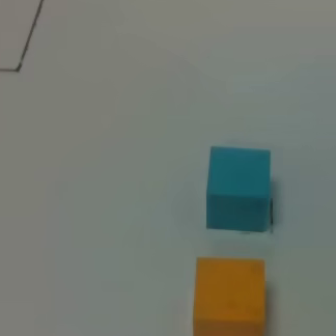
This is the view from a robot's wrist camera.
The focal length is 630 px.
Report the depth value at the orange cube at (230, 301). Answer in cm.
approx. 35.7 cm
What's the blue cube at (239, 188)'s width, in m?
approx. 0.041 m
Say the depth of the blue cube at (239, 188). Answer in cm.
approx. 40.4 cm
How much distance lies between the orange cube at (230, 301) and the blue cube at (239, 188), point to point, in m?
approx. 0.083 m
